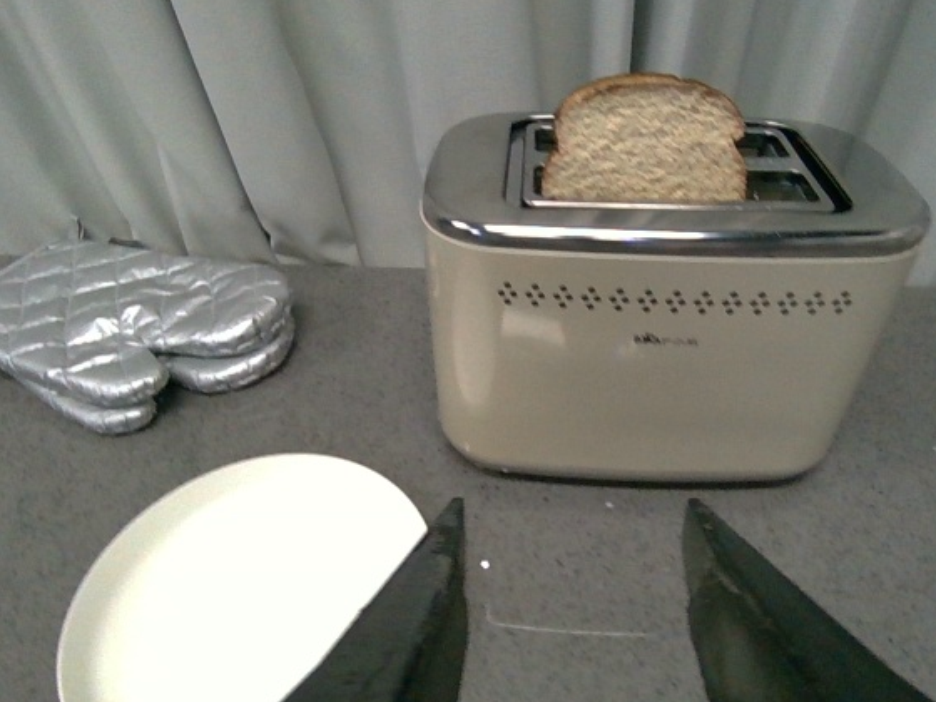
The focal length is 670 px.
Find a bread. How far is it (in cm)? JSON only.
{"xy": [640, 136], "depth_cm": 33.0}
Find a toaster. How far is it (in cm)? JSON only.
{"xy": [617, 341], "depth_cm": 33.3}
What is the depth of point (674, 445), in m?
0.381
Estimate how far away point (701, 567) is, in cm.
8.9
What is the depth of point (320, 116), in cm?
53.8
